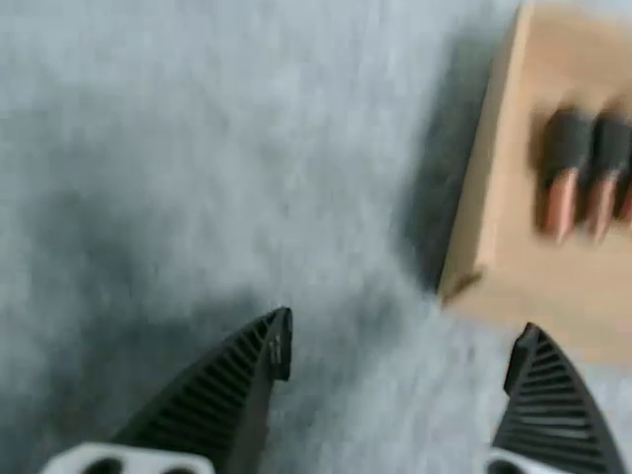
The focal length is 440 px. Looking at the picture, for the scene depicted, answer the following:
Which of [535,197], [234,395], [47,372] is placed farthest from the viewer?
[535,197]

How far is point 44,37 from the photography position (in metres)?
0.209

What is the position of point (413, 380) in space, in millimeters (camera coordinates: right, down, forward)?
(30, 50, 155)

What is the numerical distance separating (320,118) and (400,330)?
0.101 meters

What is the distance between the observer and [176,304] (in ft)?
0.520

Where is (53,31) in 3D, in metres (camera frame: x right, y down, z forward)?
(-0.130, -0.098, 0.211)

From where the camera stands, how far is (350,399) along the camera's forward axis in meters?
0.151

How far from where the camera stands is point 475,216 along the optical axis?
153 mm

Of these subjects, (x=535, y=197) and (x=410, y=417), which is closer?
(x=410, y=417)

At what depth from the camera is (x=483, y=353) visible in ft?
0.532

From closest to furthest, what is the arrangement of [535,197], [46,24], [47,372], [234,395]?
[234,395]
[47,372]
[535,197]
[46,24]

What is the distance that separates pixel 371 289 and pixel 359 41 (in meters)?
0.133

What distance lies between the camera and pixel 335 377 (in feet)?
0.503

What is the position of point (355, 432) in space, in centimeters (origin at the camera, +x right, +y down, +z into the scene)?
(0.9, 6.4, 14.7)

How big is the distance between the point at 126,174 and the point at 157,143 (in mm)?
18

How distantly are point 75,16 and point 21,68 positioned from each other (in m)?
0.040

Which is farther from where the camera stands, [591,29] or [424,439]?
[591,29]

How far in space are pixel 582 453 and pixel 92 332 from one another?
145 millimetres

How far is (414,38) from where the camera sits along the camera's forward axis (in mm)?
232

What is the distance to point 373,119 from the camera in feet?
0.669

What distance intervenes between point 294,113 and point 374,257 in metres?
0.077

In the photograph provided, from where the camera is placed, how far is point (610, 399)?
16.1 cm
